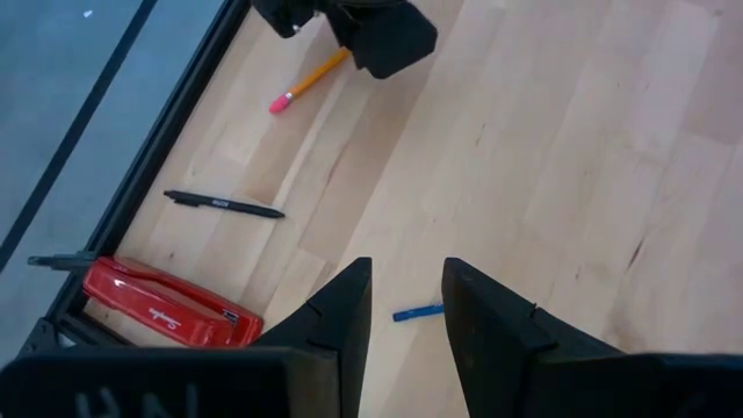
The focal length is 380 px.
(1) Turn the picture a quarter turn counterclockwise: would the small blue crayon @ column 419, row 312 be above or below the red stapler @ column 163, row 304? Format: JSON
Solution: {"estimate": "above"}
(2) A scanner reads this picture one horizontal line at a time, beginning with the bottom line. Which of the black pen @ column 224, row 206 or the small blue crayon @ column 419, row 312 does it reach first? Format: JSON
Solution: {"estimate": "the small blue crayon"}
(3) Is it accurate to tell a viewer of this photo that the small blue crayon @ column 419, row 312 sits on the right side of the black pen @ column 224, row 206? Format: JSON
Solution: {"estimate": "yes"}
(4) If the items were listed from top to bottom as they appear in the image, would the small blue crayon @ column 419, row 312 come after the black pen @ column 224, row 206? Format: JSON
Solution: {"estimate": "yes"}
